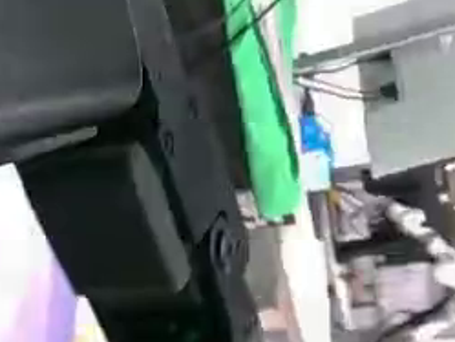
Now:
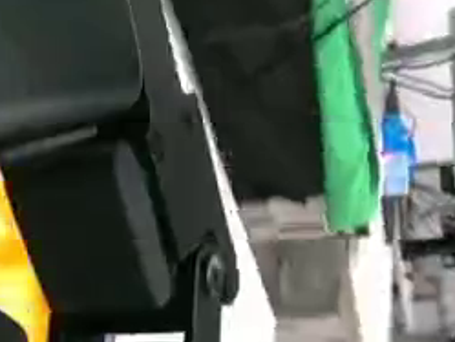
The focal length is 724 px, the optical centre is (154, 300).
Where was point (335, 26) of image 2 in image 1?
[246, 30]
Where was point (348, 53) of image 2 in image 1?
[260, 56]
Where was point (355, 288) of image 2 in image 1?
[291, 282]
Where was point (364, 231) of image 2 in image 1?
[291, 220]
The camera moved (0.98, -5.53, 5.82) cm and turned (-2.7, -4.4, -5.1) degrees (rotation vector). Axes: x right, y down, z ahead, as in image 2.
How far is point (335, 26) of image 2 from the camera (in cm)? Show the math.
In image 1: (246, 30)
Lens distortion: small
Corrected for the turn = (246, 30) rotated by (2.7, 4.4, 5.1) degrees = (332, -2)
Parallax in y = -2 - 26 = -28 px
Pixels from centre = -2 - 300 = -302 px
Depth = (focal length * move down - pixels from centre * move ahead) / parallax = (724 * (-5.53) - (-302) * 5.82) / (-28) = (-4003.72 - (-1757.64)) / (-28) = -2246.08 / (-28) = 80.2 cm
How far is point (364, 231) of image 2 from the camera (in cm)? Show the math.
In image 1: (291, 220)
Lens distortion: small
Corrected for the turn = (291, 220) rotated by (2.7, 4.4, 5.1) degrees = (359, 199)
Parallax in y = 199 - 231 = -32 px
Pixels from centre = 199 - 300 = -101 px
Depth = (focal length * move down - pixels from centre * move ahead) / parallax = (724 * (-5.53) - (-101) * 5.82) / (-32) = (-4003.72 - (-587.82)) / (-32) = -3415.9 / (-32) = 106.7 cm
